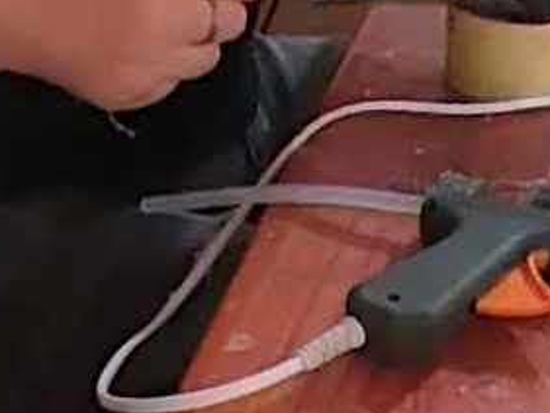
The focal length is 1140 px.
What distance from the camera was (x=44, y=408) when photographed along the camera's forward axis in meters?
0.624

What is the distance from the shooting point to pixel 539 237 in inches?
16.89

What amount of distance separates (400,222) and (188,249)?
18.6cm

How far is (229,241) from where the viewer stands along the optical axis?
0.532 m

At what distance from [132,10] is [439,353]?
0.708 ft

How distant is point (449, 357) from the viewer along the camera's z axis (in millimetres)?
395

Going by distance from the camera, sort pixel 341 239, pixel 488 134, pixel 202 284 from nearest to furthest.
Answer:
pixel 341 239 < pixel 202 284 < pixel 488 134

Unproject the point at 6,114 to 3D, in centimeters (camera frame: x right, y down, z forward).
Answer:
(-12.5, -4.3, 55.3)

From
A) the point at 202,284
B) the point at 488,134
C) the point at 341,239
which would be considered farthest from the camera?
the point at 488,134

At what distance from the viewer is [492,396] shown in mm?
380

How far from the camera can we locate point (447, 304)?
15.58 inches

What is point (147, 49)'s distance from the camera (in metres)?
0.519

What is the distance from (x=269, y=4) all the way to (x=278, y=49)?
0.128 ft

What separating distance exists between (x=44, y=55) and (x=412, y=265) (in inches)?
8.14

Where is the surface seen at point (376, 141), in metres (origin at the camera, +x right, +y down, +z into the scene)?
(0.052, -0.033, 0.574)

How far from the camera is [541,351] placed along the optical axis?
0.402m

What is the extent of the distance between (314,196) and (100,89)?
4.24 inches

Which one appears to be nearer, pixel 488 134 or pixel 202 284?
pixel 202 284

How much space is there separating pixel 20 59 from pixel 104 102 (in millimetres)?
40

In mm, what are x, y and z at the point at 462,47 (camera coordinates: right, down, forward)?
(96, -81, 580)

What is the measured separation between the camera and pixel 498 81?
0.590 metres

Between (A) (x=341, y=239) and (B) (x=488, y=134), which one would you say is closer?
(A) (x=341, y=239)
